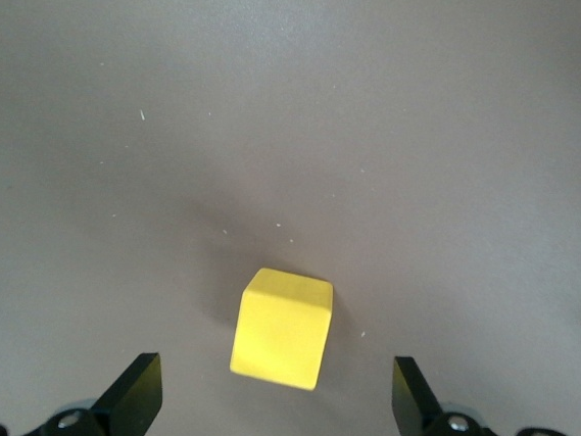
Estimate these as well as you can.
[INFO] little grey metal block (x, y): No little grey metal block in this image
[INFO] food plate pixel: No food plate in view
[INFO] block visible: Yep
